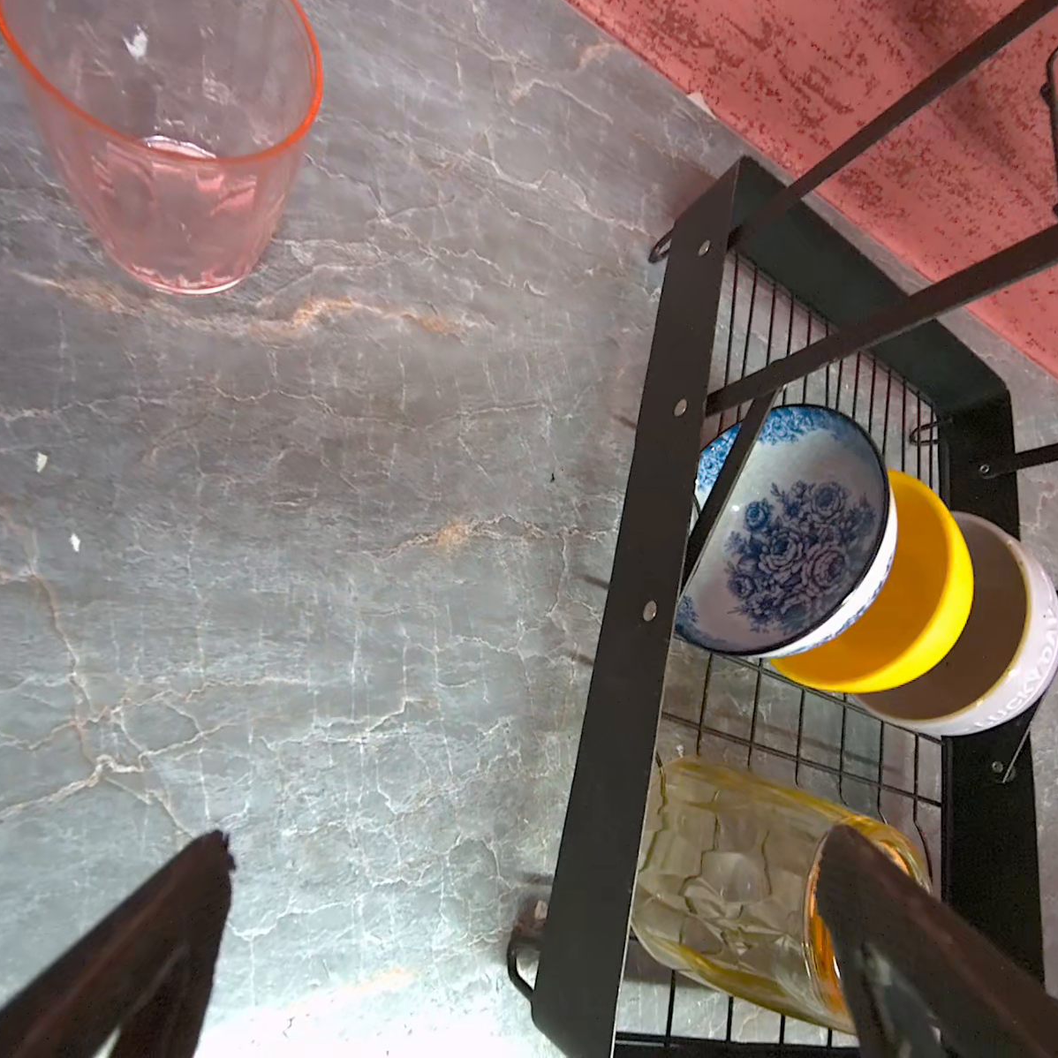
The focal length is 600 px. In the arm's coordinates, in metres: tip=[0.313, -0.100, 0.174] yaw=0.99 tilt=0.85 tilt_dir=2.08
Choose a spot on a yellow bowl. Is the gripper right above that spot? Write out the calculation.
Yellow bowl: pixel (904, 632)
Going straight down, the gripper lands at: (321, 767)
Gap right in the image ~ 0.226 m
Gap up in the image ~ 0.049 m
Image right, in the arm's axes = (cos(yaw), sin(yaw)) = (cos(0.99), sin(0.99)) = (0.549, 0.836)
Image up, in the arm's axes = (-sin(yaw), cos(yaw)) = (-0.836, 0.549)
Move = gap right * image right + gap up * image up = 0.226 * (0.549, 0.836) + 0.049 * (-0.836, 0.549) = (0.083, 0.216) m
Goal = tip + move = (0.313, -0.100) + (0.083, 0.216) = (0.396, 0.116) m
Distance to move = sqrt(0.083**2 + 0.216**2) = 0.231 m
Lined up (within 0.02 m)? 0.231 >= 0.02, so no
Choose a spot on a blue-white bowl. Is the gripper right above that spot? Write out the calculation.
Blue-white bowl: pixel (792, 566)
Going straight down, the gripper lands at: (321, 767)
Gap right in the image ~ 0.213 m
Gap up in the image ~ 0.084 m
Image right, in the arm's axes = (cos(yaw), sin(yaw)) = (cos(0.99), sin(0.99)) = (0.549, 0.836)
Image up, in the arm's axes = (-sin(yaw), cos(yaw)) = (-0.836, 0.549)
Move = gap right * image right + gap up * image up = 0.213 * (0.549, 0.836) + 0.084 * (-0.836, 0.549) = (0.047, 0.224) m
Goal = tip + move = (0.313, -0.100) + (0.047, 0.224) = (0.360, 0.124) m
Distance to move = sqrt(0.047**2 + 0.224**2) = 0.229 m
Lined up (within 0.02 m)? 0.229 >= 0.02, so no
